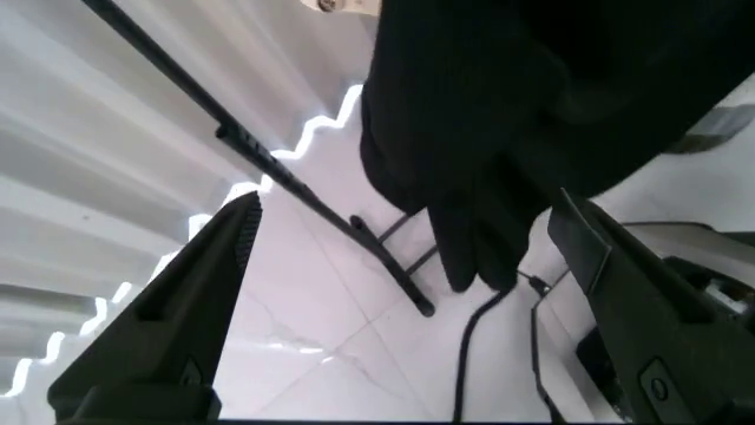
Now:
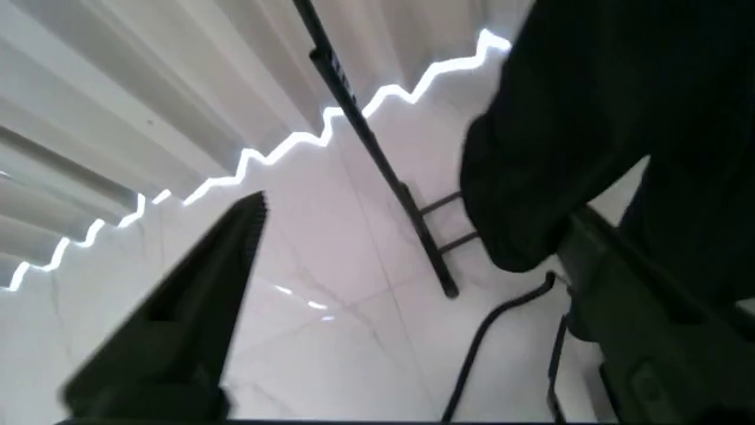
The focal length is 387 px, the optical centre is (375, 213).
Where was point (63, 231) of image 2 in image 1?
[21, 354]
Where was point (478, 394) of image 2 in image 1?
[477, 401]
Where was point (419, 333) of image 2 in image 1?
[407, 359]
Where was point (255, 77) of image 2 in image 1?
[184, 151]
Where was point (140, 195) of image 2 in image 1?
[99, 299]
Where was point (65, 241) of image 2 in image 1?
[26, 361]
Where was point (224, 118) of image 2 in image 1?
[164, 198]
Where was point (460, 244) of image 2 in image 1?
[425, 261]
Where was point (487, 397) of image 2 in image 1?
[487, 404]
